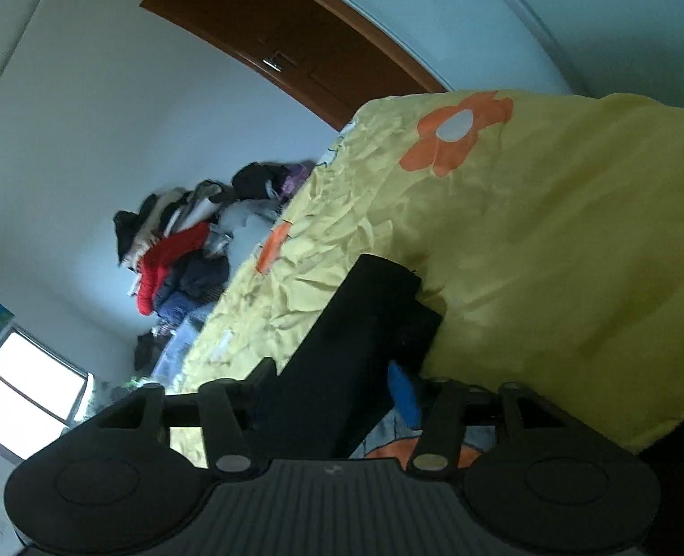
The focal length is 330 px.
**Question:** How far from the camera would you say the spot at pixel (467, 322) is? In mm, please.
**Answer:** I'd say 134 mm.

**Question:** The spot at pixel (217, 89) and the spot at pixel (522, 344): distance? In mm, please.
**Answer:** About 2316 mm.

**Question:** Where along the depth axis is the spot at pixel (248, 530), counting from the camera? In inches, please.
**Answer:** Its depth is about 1.6 in.

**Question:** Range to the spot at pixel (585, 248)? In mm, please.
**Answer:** Maybe 99 mm.

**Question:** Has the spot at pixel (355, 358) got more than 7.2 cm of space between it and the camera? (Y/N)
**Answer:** Y

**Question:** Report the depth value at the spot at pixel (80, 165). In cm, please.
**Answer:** Looks like 183.0 cm.

